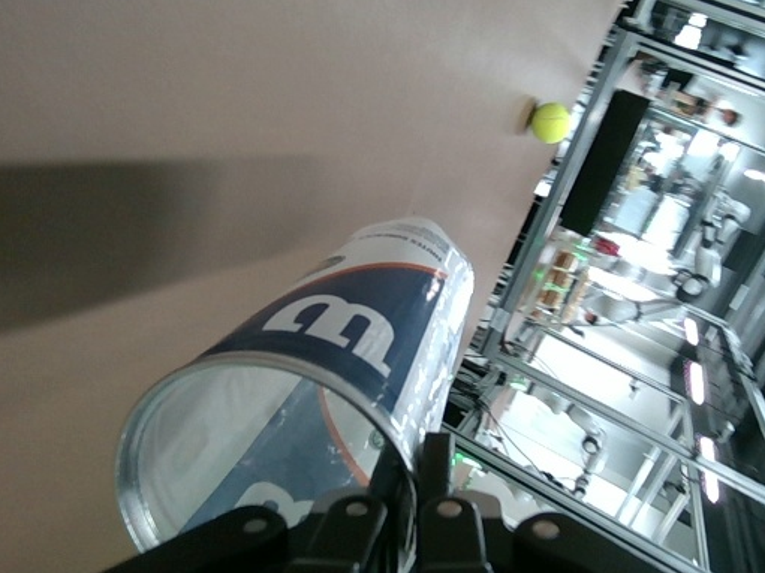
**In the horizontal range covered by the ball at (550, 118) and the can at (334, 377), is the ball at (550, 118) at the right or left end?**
Right

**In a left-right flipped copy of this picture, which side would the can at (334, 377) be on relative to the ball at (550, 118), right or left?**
Right

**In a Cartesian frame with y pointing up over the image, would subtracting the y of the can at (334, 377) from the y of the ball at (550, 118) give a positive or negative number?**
Positive

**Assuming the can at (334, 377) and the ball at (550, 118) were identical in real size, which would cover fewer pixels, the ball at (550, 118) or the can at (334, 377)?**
The ball

